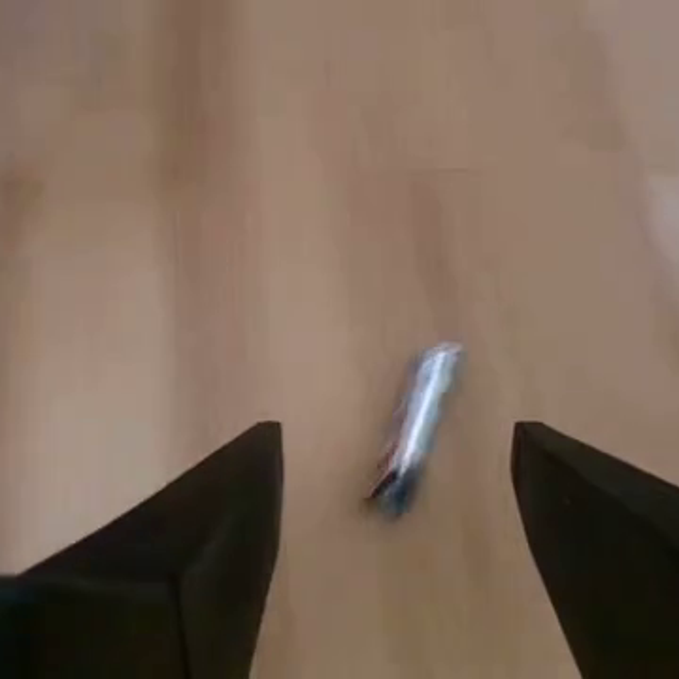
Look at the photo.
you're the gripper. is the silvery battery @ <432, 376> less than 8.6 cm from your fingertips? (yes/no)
yes
